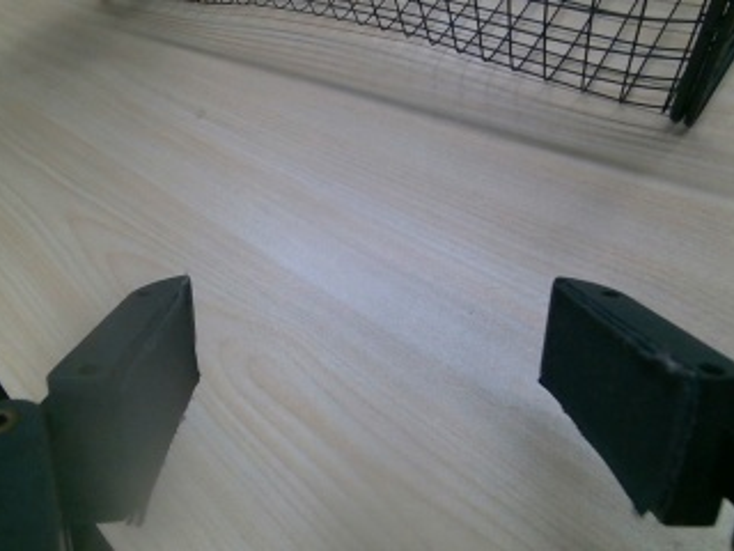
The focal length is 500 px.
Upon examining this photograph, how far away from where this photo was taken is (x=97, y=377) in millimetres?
62

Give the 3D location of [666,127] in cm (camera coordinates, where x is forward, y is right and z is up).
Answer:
(16.8, 9.6, 4.8)

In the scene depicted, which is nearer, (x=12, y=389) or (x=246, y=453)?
(x=246, y=453)

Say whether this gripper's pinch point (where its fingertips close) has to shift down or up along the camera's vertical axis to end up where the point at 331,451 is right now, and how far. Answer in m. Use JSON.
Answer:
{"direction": "down", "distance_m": 0.047}

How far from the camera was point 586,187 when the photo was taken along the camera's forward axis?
0.547ft

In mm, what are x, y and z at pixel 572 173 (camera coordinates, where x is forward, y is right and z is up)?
(170, 67, 34)

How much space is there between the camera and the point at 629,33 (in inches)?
7.42

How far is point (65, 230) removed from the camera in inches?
9.18

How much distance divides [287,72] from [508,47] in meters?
0.100

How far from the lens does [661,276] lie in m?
0.148

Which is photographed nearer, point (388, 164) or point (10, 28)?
point (388, 164)

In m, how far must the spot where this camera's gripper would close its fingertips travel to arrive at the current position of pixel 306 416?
0.062

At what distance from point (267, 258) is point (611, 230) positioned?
0.117 meters

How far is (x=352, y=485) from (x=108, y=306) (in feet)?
0.420

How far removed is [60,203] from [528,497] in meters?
0.247

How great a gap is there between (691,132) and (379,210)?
4.01 inches

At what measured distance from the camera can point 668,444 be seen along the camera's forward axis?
70 mm

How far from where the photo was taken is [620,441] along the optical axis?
8.2 centimetres

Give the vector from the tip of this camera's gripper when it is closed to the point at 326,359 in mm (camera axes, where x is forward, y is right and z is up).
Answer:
(52, -13, -21)

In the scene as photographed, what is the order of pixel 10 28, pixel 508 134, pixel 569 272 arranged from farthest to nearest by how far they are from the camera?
pixel 10 28, pixel 508 134, pixel 569 272

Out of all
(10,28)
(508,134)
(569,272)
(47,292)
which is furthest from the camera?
(10,28)

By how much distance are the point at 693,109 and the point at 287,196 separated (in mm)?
139

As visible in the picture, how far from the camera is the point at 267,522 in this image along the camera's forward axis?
5.78 inches

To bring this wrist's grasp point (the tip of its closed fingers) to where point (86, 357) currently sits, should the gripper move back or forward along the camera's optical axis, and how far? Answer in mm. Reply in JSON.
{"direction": "back", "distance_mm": 46}

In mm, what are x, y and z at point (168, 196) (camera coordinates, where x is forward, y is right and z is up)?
(222, -91, 36)

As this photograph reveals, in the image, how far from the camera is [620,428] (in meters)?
0.082

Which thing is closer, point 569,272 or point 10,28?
point 569,272
